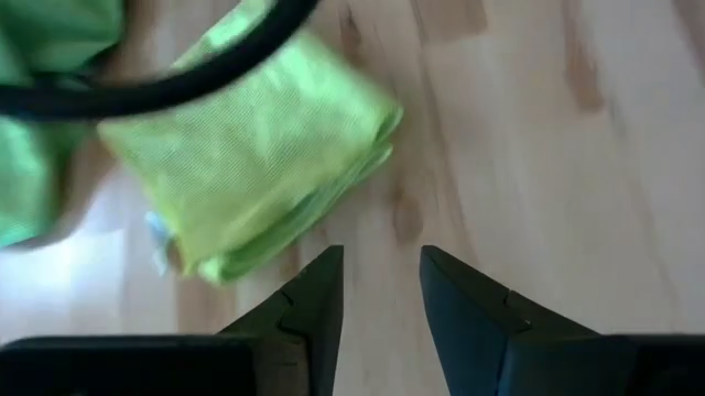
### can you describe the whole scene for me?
a folded lime cloth lies on a light wood surface, with a darker green crumpled cloth off to the left. a black cable or tube curves across the top left, out of focus. the dark fingers of a gripper stick in from the bottom.

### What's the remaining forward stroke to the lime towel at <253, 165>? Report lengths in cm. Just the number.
8.9

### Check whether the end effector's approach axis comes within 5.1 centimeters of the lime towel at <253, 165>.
No.

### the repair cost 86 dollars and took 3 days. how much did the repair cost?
the repair cost 86 dollars.

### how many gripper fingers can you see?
there are two gripper fingers.

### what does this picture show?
it shows a gripper's view of a folded lime cloth and a green cloth on a wooden surface.

